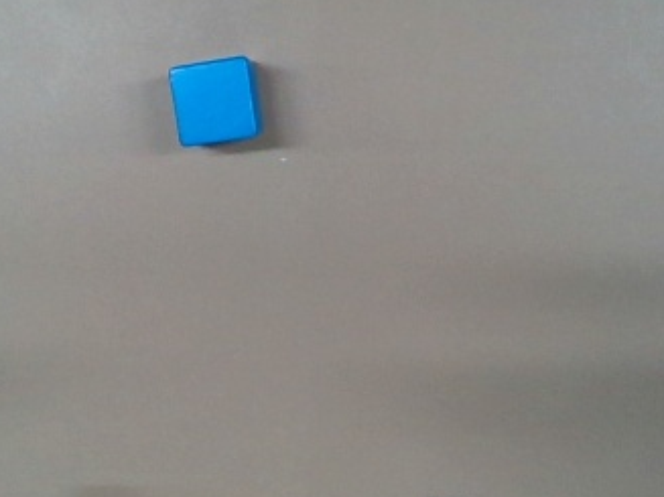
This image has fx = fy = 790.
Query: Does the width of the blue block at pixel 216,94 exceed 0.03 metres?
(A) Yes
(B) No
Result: A
